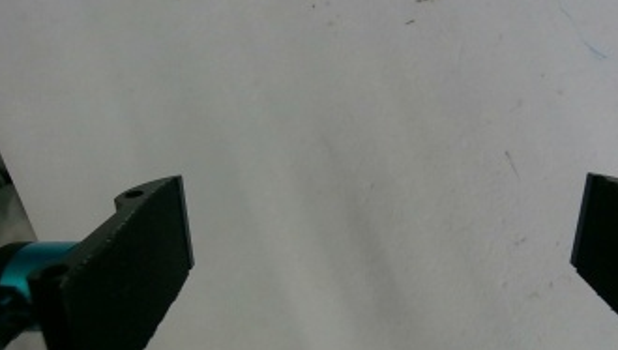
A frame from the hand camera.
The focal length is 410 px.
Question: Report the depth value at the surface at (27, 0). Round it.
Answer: Around 23 centimetres.

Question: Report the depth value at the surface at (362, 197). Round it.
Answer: Around 21 centimetres.

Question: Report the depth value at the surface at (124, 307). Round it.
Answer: Around 8 centimetres.

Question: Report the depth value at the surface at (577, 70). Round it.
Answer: Around 20 centimetres.

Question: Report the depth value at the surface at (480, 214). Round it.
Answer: Around 20 centimetres.

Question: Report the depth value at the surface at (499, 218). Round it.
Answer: Around 20 centimetres.

